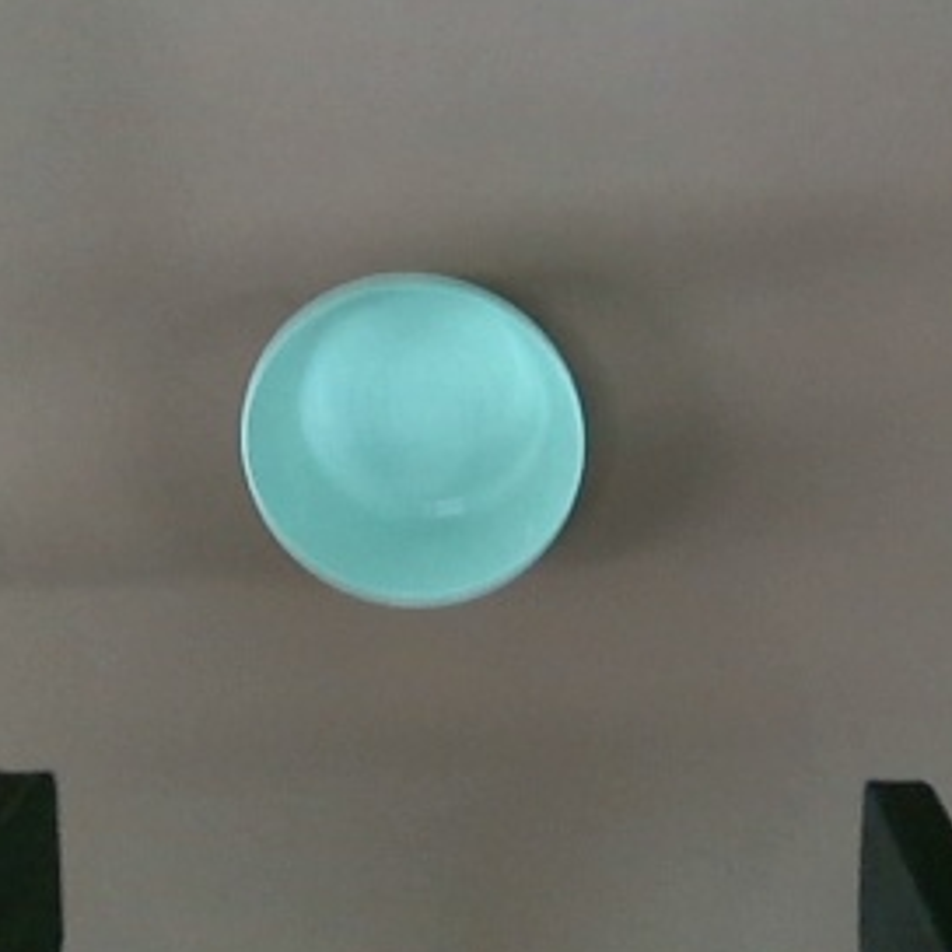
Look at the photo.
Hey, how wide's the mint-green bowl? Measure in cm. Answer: Approx. 12.4 cm.
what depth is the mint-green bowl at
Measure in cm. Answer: Approx. 52.5 cm.
